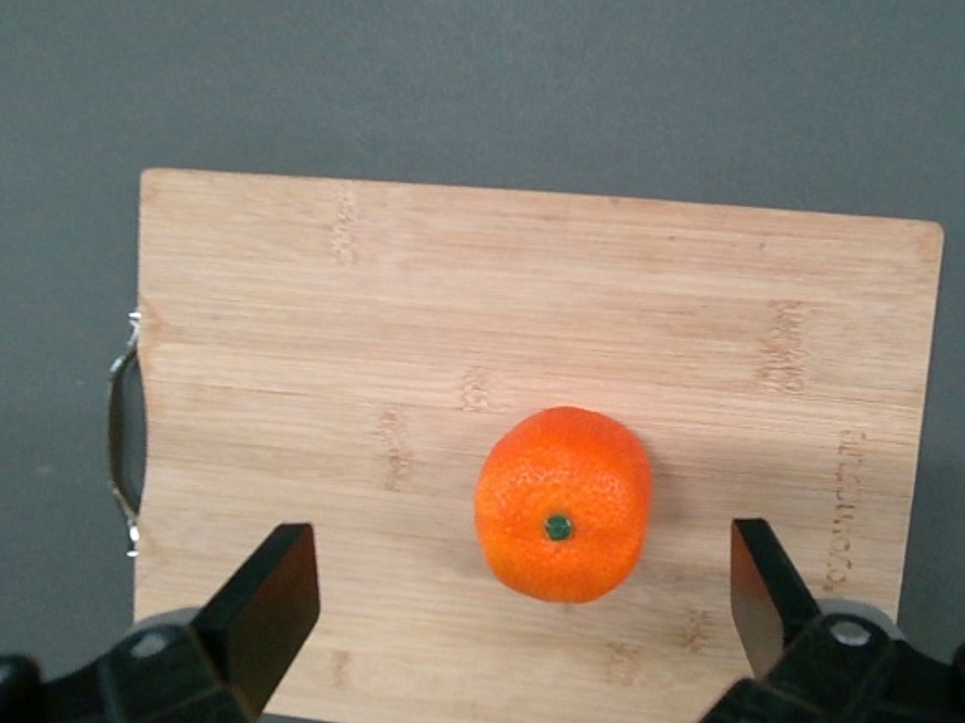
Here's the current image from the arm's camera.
Operator: Getting the orange at (563, 487) to the cutting board at (348, 335) means moving it which way on screen, right or left?
Robot: Left.
Operator: Is the orange at (563, 487) wider than what fits between fingers that open to 2.9 cm?
Robot: Yes.
Operator: In the image, is the orange at (563, 487) up or down from the cutting board at (348, 335)?
Robot: Down.
